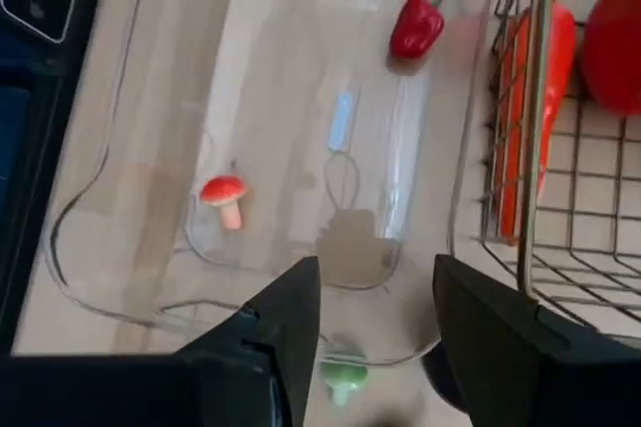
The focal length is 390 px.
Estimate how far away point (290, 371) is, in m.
0.07
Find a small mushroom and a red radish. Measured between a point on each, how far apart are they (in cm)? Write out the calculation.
Small mushroom: pixel (224, 194), depth ≈ 23.2 cm
Red radish: pixel (415, 29), depth ≈ 23.8 cm
Gap in the image plane ≈ 15.4 cm
Depth gap = 23.8 − 23.2 = 0.6 cm
Straight-line distance = √(gap in the image plane² + depth gap²) = √(15.4² + 0.6²) = 15.4 cm
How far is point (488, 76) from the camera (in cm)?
25.8
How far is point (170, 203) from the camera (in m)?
0.26
